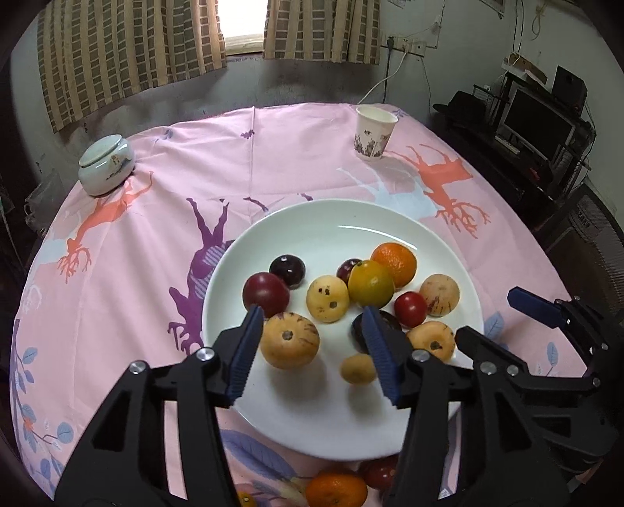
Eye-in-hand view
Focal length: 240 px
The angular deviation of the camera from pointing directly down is 37 deg.
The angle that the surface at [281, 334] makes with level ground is 7 deg.
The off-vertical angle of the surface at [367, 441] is 33 deg.
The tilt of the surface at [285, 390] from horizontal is 8 deg.
